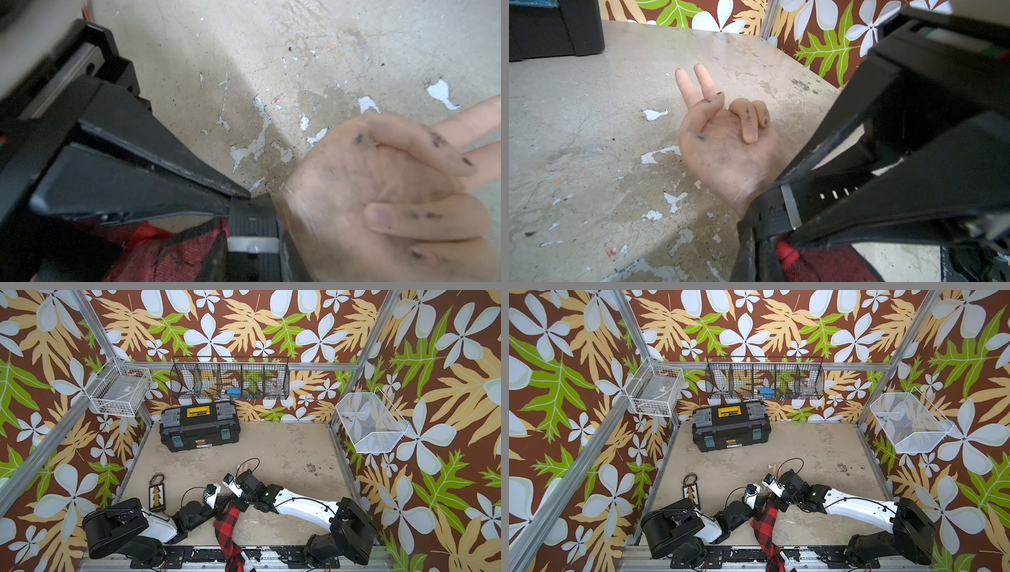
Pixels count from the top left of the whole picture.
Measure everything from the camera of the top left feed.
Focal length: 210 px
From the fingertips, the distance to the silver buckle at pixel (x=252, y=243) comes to 1.0 centimetres.
